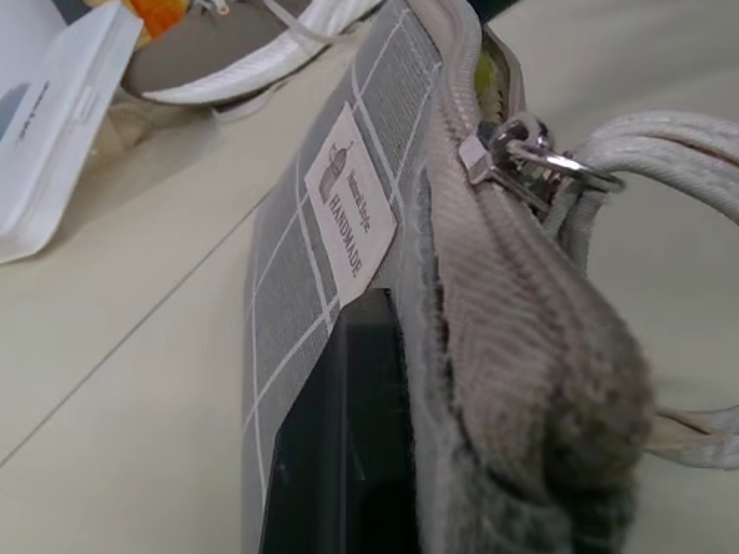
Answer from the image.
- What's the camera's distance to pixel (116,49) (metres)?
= 0.379
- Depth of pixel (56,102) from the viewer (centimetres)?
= 35.4
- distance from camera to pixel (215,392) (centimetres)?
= 18.9
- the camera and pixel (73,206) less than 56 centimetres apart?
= Yes.
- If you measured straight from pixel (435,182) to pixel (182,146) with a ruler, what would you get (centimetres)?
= 34.9
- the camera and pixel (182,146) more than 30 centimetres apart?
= Yes.
